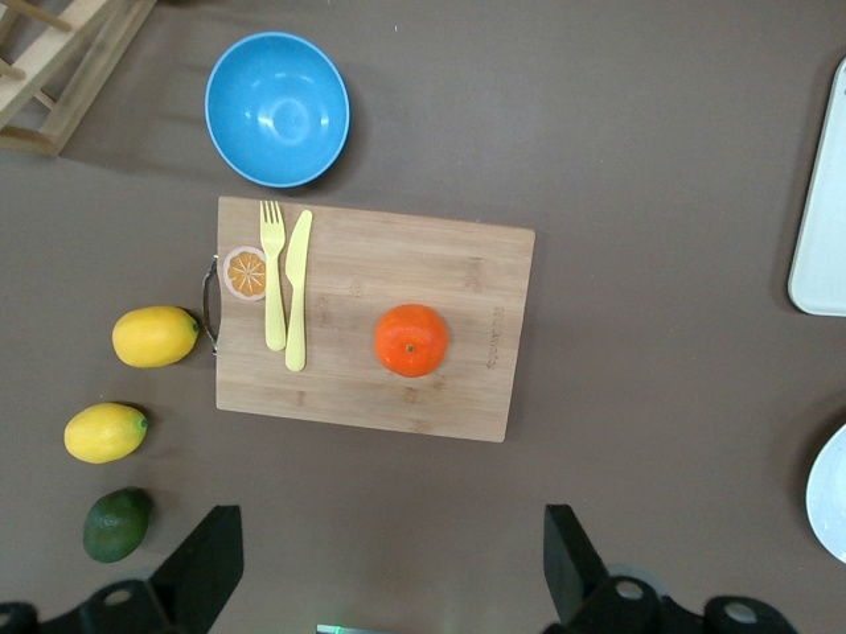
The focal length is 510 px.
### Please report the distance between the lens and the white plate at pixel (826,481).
56.3 cm

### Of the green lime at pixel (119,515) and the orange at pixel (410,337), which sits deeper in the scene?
the green lime

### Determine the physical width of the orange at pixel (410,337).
7.0 cm

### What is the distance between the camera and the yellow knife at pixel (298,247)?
53.1 cm

